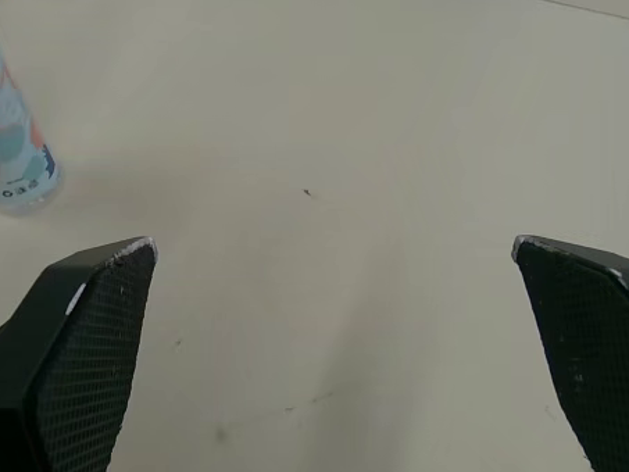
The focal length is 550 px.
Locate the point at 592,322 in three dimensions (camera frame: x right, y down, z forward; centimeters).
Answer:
(4.0, 1.2, 8.1)

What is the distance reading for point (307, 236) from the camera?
21.3 centimetres

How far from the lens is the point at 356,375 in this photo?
0.18 meters

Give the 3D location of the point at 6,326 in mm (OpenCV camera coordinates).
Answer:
(-38, 11, 66)

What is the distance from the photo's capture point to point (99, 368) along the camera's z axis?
74 mm

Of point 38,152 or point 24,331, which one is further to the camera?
point 38,152

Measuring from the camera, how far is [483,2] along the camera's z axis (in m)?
0.30

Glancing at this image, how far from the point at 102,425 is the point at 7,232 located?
0.17 m

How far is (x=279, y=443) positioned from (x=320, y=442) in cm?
1.2

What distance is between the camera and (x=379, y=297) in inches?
7.81

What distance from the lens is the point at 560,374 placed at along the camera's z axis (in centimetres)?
9.1

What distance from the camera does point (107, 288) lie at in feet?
0.26

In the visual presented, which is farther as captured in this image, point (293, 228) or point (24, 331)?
point (293, 228)

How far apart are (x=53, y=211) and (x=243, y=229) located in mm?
79

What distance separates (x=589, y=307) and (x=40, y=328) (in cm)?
7.5

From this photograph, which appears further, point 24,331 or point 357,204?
point 357,204

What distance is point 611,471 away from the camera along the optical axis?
0.254 feet

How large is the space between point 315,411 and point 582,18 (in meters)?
0.26

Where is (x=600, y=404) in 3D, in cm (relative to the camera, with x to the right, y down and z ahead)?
(4.0, 2.4, 7.9)

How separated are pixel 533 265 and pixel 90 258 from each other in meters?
0.07

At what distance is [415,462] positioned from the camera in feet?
0.55
